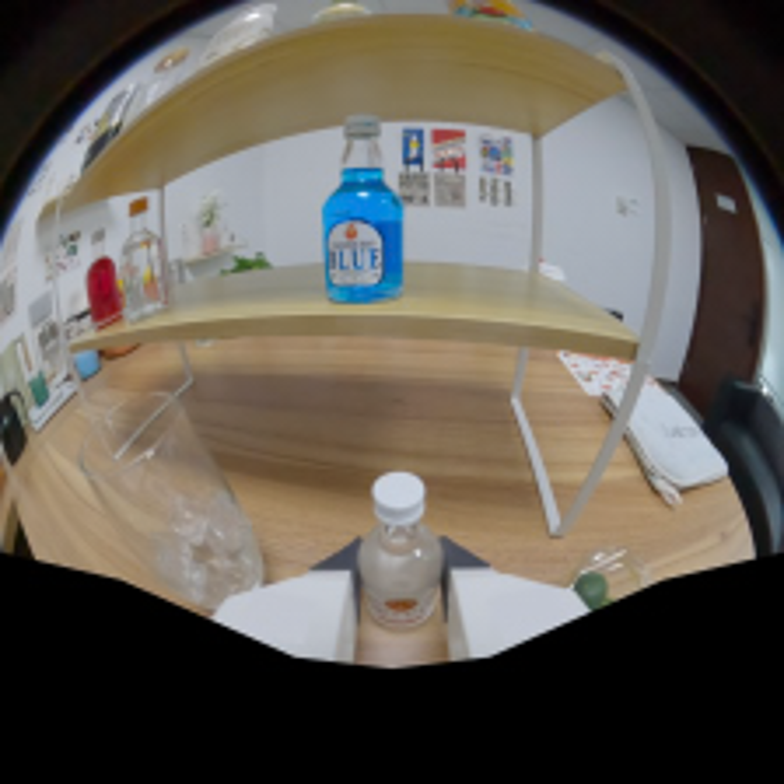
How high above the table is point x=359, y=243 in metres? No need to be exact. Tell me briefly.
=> Its height is 0.19 meters.
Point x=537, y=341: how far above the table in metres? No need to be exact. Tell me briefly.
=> Its height is 0.15 meters.
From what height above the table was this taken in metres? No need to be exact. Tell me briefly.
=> The camera is at 0.20 meters.
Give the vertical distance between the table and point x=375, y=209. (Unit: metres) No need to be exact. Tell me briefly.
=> Its height is 0.20 meters.
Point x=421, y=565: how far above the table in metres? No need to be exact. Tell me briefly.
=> It's 0.09 meters up.
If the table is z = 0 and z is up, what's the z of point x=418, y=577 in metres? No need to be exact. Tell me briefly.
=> Its height is 0.09 meters.
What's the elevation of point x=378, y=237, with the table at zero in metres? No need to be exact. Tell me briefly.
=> Its height is 0.19 meters.
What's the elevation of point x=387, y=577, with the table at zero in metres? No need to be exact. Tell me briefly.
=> Its height is 0.09 meters.
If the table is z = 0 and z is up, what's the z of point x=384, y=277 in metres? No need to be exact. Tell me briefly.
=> It's 0.17 meters up.
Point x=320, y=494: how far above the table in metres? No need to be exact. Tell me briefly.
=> Its height is 0.00 meters.
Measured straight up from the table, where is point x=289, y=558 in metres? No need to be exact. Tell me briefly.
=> Its height is 0.00 meters.
